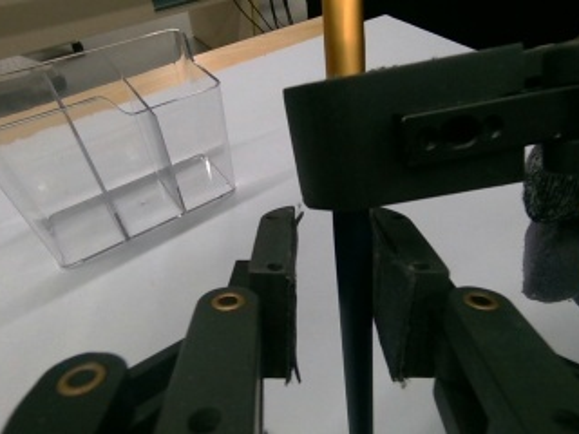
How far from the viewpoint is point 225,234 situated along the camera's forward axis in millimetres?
263

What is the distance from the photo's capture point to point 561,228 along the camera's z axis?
92 millimetres

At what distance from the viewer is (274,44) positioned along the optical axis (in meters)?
0.516

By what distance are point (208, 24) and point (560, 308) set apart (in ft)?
6.176

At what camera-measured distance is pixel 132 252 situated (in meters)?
0.254

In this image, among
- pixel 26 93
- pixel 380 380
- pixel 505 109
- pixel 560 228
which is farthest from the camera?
pixel 26 93

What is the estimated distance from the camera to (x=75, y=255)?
243 mm

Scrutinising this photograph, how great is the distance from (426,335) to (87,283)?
22.2cm

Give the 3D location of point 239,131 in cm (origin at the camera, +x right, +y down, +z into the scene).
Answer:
(-4.4, -7.6, 34.6)

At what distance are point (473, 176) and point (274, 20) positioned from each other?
5.958 feet

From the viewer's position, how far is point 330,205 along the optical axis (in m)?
0.071

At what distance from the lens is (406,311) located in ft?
0.238

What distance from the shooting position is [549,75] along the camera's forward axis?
0.062 meters

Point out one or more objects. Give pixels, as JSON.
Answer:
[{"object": "glossy clear-plastic organizer", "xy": [102, 150]}]

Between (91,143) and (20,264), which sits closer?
(91,143)

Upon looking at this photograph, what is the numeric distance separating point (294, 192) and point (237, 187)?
43mm

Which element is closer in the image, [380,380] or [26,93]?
[380,380]

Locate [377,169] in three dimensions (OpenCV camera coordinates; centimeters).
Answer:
(1.5, -0.8, 6.7)
